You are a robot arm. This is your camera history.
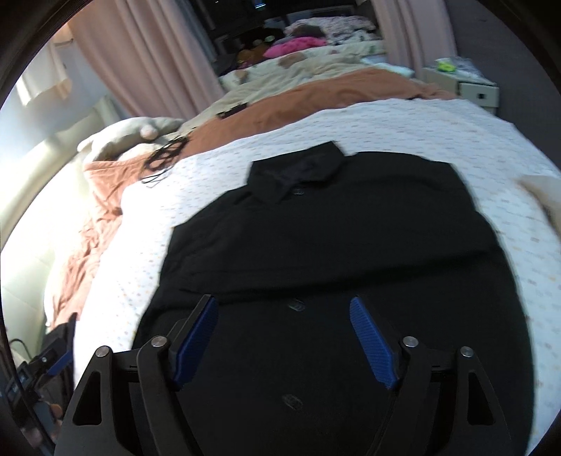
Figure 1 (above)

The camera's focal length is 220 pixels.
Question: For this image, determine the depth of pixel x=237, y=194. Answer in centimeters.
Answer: Roughly 40.1 cm.

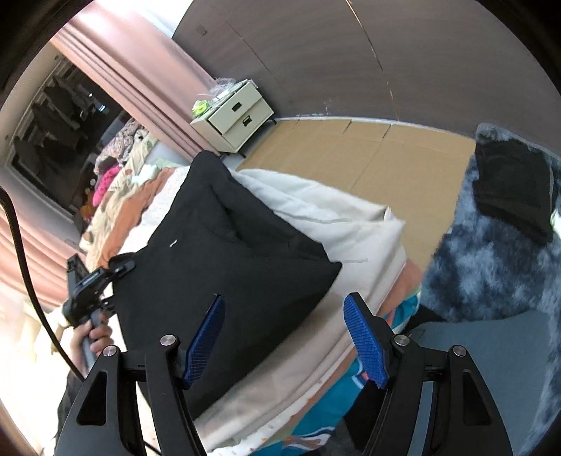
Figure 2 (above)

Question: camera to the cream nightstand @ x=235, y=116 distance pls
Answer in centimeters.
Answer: Roughly 120.6 cm.

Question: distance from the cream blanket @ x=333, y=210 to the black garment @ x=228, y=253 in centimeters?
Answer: Roughly 11.6 cm.

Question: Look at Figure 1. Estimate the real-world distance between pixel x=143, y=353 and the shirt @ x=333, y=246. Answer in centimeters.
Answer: Roughly 23.2 cm.

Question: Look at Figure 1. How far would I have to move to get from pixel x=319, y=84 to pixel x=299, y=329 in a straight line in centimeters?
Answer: Roughly 69.0 cm.

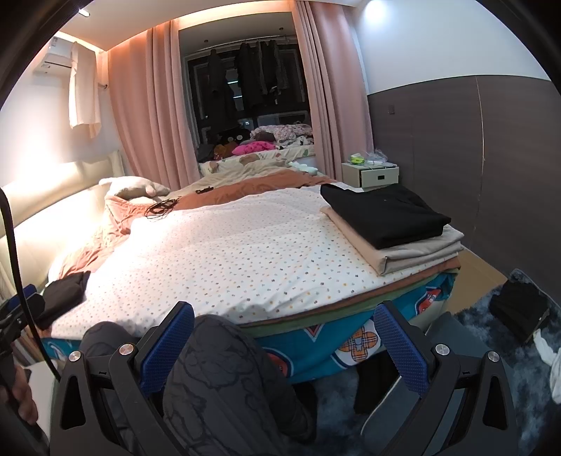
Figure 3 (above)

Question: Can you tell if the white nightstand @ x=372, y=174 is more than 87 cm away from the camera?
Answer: Yes.

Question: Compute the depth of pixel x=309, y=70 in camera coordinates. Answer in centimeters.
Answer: Roughly 155.9 cm.

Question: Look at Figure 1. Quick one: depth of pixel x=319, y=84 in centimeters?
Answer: Roughly 55.1 cm.

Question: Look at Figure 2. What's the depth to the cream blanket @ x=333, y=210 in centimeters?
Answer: Roughly 22.4 cm.

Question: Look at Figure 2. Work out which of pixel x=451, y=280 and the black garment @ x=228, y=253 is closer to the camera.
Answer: The black garment @ x=228, y=253.

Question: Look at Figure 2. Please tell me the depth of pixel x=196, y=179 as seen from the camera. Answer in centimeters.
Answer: Roughly 29.6 cm.

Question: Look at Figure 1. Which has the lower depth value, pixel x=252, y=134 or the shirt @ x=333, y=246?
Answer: The shirt @ x=333, y=246.

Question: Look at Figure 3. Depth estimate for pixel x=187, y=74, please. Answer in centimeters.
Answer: Roughly 211.4 cm.

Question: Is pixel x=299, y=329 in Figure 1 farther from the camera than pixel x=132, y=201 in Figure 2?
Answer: No.

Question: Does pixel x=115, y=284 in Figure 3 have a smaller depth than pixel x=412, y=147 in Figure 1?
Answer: No.

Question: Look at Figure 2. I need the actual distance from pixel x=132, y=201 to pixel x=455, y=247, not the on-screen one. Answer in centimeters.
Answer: Roughly 125.4 cm.

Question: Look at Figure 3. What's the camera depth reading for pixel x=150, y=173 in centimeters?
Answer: Roughly 178.8 cm.

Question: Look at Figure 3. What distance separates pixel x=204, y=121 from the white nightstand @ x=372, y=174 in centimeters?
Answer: Roughly 225.8 cm.

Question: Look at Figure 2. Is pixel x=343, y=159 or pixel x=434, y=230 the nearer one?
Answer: Pixel x=434, y=230.

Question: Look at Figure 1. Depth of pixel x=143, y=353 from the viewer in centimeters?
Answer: Roughly 6.2 cm.

